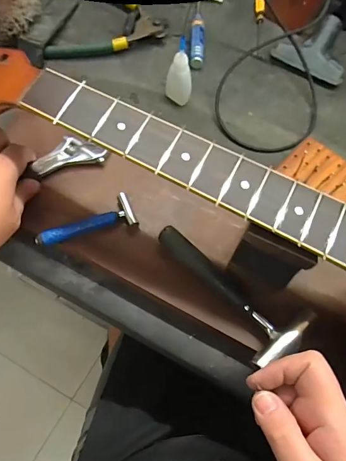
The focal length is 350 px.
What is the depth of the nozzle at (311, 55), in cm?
49.9
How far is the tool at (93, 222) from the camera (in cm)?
38.8
